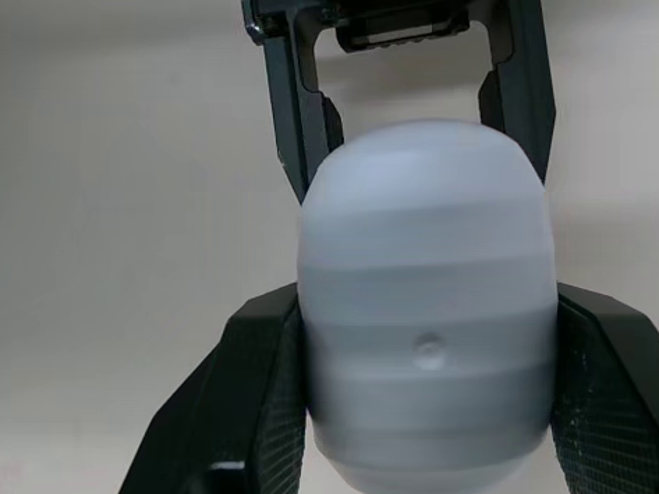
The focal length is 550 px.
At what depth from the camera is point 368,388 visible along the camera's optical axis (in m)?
0.077

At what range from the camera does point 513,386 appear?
76 mm

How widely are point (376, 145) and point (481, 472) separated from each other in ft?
0.168

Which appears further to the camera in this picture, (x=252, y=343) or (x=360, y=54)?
(x=360, y=54)

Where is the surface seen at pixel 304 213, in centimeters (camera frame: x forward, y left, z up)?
(8.4, 0.4, 0.5)

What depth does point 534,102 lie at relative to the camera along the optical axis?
0.451 ft

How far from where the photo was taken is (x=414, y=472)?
3.10 inches

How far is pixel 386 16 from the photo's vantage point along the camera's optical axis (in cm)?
15.9

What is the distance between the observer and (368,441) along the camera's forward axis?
0.260 feet

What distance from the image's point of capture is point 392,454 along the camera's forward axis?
78 mm

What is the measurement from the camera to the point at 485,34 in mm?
150

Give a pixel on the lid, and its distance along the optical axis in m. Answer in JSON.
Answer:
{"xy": [427, 386], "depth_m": 0.075}

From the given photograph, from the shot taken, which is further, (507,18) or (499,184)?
(507,18)

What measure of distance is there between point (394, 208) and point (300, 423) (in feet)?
0.117

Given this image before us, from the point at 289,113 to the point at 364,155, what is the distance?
76mm

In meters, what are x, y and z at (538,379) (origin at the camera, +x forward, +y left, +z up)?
(0.077, -0.031, -0.019)

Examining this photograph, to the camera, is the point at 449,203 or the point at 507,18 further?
the point at 507,18
